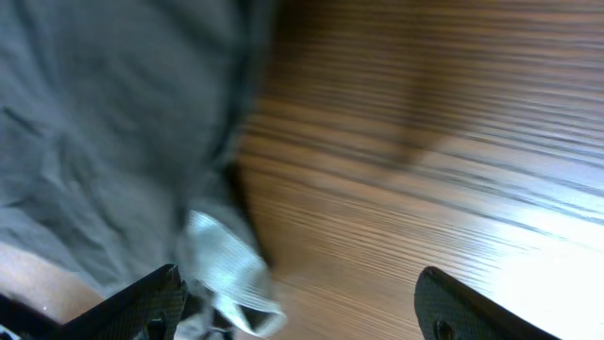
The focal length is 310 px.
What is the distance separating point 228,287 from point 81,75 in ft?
0.422

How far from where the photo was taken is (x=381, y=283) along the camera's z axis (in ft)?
0.484

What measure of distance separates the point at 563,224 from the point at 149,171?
0.178m

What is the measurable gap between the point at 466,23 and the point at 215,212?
0.128 metres

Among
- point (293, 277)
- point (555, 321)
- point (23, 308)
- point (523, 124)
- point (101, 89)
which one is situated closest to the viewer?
point (523, 124)

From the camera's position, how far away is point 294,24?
0.364ft

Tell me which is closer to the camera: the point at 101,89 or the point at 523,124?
the point at 523,124

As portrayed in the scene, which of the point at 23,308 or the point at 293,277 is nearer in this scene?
the point at 293,277

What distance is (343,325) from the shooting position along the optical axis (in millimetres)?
172

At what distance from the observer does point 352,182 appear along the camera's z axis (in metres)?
0.130

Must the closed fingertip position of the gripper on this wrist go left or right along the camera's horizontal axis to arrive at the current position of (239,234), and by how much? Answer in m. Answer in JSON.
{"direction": "left", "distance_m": 0.030}

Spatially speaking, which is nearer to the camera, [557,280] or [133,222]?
[557,280]

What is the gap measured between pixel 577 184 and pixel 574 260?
30 millimetres

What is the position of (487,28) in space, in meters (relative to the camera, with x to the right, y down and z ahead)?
(0.055, -0.041, 0.089)

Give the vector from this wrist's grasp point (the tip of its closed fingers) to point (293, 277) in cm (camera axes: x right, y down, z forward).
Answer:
(-0.3, 2.6, 7.7)

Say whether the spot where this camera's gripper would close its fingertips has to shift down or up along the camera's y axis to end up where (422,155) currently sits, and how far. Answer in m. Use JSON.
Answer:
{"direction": "up", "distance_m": 0.040}

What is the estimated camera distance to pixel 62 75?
0.496 feet

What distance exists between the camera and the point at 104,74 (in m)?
0.140

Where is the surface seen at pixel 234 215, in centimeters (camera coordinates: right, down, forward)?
(-3.2, 2.3, 15.2)

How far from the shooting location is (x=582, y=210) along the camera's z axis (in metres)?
0.099

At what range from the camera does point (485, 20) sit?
0.089 m

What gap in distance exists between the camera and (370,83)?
0.359ft

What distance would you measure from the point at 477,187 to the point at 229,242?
113 mm

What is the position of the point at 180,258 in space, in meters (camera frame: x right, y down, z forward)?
(-0.066, 0.050, 0.171)

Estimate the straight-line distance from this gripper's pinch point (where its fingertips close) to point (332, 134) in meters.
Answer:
0.058

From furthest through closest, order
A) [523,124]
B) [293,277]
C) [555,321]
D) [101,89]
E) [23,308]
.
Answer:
[23,308] → [293,277] → [101,89] → [555,321] → [523,124]

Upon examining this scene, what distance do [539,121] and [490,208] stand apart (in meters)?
0.034
